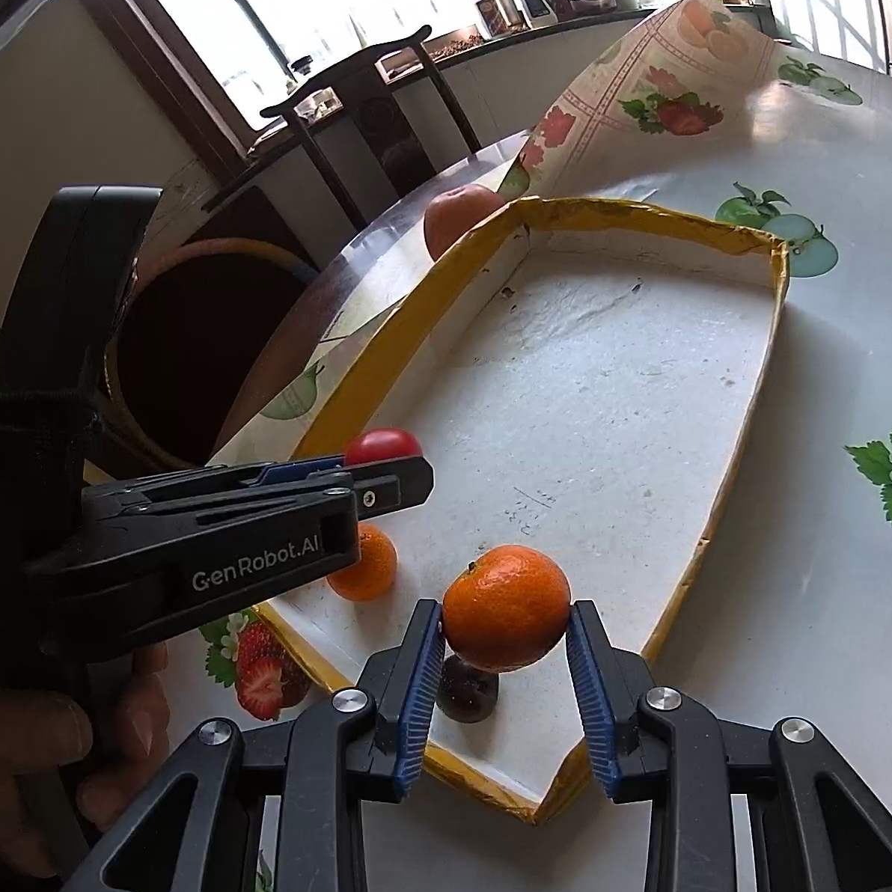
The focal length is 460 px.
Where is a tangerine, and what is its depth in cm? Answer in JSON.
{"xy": [504, 612], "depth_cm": 10.9}
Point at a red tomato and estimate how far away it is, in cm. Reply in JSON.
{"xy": [384, 443], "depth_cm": 17.8}
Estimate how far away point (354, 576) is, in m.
0.193
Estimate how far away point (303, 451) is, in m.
0.221
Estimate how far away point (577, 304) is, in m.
0.262
